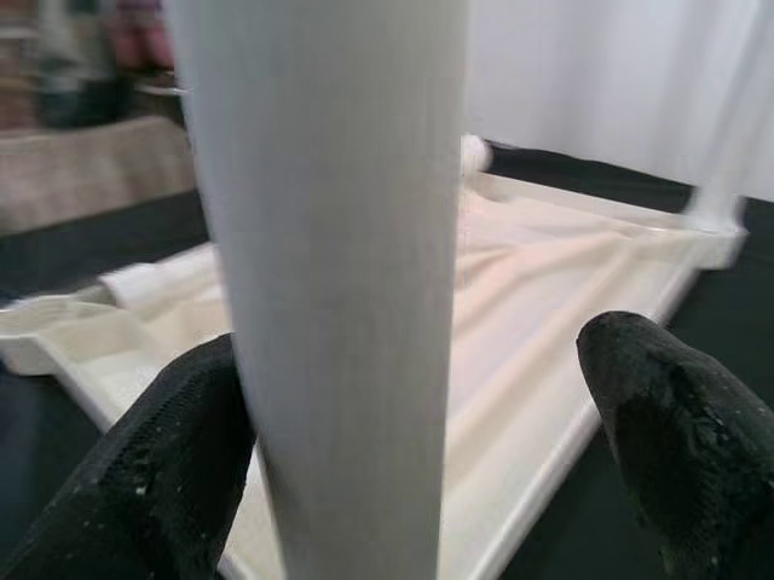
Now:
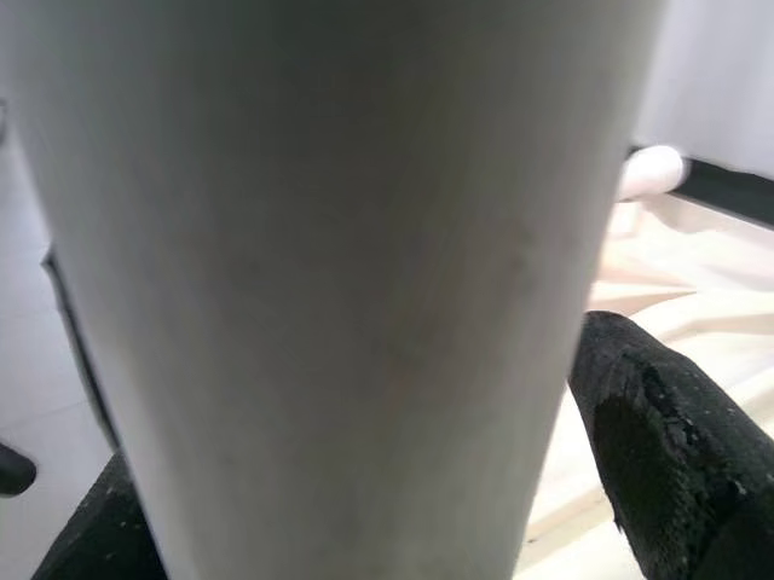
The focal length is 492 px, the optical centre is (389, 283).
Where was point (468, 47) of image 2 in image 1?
out of view
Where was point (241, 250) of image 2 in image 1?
out of view
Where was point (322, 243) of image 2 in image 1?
out of view
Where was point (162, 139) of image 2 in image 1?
out of view
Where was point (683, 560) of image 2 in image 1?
on the gripper
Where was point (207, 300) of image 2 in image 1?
out of view
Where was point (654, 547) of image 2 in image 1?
on the gripper
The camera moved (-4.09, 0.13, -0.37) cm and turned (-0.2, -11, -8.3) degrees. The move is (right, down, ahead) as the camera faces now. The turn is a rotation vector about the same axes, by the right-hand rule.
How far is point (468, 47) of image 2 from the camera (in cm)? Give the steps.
In image 1: out of view, so can't triangulate
Depth by eye ≈ 5.3 cm
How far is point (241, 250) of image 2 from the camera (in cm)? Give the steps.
In image 1: out of view, so can't triangulate
Depth by eye ≈ 5.6 cm
